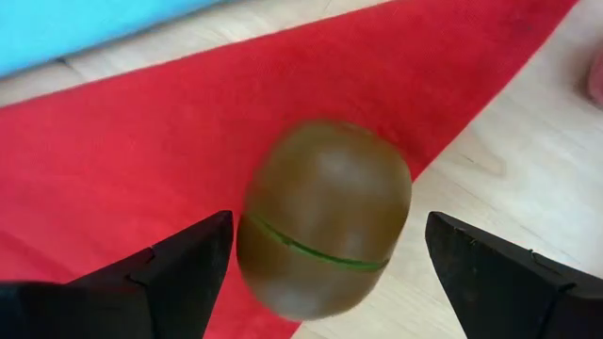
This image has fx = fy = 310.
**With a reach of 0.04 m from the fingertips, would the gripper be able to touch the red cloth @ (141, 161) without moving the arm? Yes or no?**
No

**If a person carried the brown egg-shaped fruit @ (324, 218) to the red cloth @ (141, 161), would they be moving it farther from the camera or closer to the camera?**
farther

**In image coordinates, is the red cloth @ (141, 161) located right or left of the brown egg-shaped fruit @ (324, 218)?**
left

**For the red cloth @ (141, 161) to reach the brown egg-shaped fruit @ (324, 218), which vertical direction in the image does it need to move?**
down

